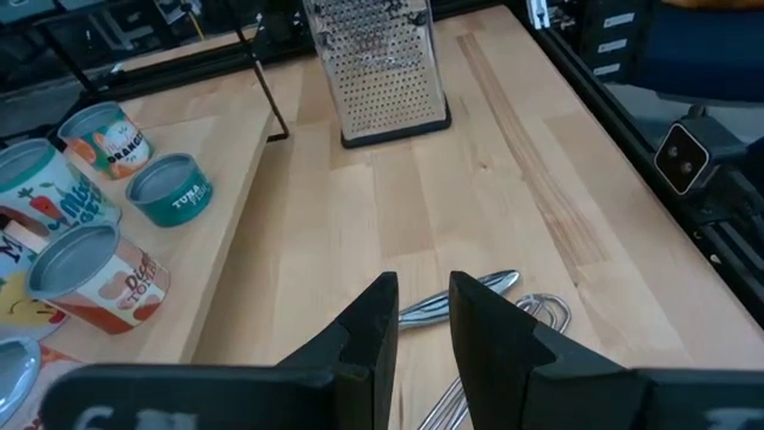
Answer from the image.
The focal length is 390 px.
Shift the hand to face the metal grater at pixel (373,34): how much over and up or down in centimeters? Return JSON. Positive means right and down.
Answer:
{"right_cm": -2, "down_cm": -10}
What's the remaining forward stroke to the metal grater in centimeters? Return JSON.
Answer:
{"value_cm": 30}
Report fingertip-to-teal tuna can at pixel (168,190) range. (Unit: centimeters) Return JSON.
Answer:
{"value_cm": 31}
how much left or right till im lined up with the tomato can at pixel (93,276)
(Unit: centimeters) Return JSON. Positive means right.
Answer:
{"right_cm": -20}
